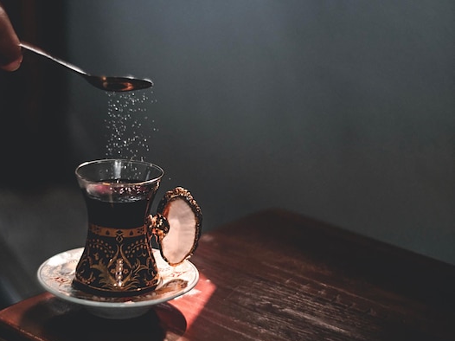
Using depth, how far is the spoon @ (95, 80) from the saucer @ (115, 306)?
They're about 180 mm apart.
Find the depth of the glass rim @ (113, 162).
About 697 mm from the camera.
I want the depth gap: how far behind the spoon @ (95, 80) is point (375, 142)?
Around 335 mm deeper.
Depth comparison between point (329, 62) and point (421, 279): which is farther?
Point (329, 62) sits farther back.
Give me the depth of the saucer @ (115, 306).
633 mm.
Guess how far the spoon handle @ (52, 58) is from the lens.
Maybe 703 mm.
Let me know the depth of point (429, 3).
Estimated at 984 mm.
